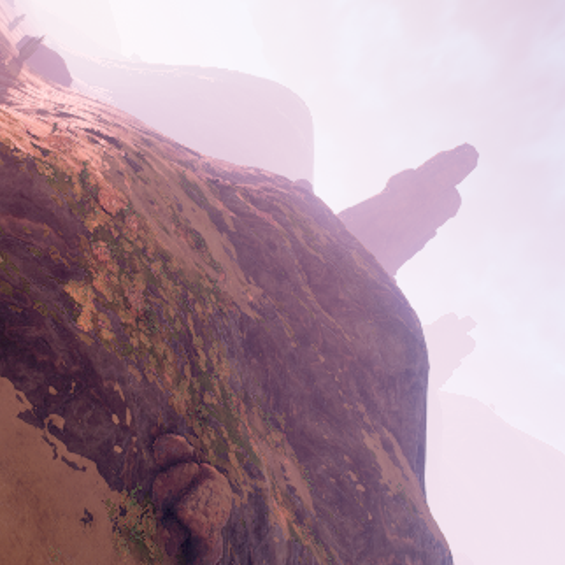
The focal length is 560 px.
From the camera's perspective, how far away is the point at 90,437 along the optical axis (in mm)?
20548

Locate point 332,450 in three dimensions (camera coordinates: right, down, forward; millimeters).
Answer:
(3244, 11937, 42685)

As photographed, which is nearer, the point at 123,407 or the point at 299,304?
the point at 123,407

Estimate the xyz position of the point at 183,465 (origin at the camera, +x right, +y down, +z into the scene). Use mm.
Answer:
(-4283, 7618, 23759)

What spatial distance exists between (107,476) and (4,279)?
27.4ft

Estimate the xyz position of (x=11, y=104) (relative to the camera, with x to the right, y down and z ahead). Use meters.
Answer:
(-22.97, -15.13, 43.65)

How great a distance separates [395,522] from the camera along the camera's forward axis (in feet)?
142

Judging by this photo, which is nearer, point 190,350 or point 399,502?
point 190,350

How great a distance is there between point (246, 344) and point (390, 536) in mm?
16511

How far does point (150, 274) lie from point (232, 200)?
25372 mm

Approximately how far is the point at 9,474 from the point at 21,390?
328 centimetres

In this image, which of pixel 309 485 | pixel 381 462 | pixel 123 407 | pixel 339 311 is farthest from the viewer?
pixel 339 311

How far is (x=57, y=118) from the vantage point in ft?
138

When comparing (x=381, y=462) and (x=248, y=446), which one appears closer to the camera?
(x=248, y=446)

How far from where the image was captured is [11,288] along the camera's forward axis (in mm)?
20059

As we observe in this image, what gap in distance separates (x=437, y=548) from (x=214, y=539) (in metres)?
30.2

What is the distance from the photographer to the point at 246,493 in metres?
28.9

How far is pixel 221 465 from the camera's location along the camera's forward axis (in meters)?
28.1

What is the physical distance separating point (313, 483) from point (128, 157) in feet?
82.8

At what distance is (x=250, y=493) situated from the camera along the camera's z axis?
29219 millimetres

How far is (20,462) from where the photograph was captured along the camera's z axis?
673 inches

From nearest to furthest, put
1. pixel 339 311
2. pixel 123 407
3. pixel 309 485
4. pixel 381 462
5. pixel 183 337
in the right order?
pixel 123 407, pixel 183 337, pixel 309 485, pixel 381 462, pixel 339 311

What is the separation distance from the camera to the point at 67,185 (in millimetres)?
25570
